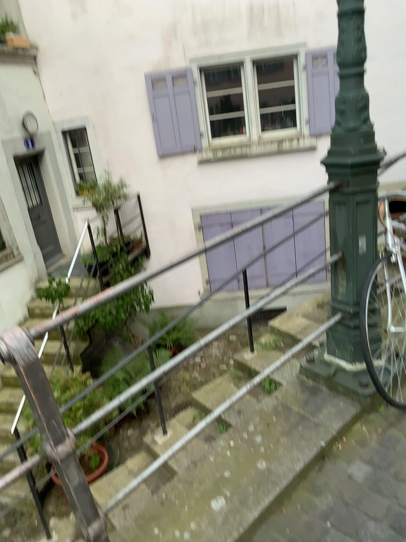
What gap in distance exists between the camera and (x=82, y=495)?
4.14 ft

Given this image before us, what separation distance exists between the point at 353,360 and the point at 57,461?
141 cm

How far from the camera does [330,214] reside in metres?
1.92

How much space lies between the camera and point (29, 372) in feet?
3.59

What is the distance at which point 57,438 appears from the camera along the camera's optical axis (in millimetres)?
1150

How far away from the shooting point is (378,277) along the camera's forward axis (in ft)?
6.72

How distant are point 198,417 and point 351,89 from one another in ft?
9.56

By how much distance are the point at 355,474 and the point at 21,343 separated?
4.47 feet

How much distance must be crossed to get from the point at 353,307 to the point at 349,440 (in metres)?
0.56

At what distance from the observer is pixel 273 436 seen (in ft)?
6.26

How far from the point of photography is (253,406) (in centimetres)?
209

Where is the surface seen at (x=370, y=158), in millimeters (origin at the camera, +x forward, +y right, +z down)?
(1765, 654, -435)

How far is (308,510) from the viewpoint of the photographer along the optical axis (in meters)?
1.62

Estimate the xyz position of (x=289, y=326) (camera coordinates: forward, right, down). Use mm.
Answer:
(4484, 859, 566)

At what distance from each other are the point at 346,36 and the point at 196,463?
177 centimetres

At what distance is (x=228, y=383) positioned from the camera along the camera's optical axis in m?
3.98

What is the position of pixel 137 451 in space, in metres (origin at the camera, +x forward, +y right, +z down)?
(3.78, -0.56, 1.53)

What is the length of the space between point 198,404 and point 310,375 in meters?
1.98
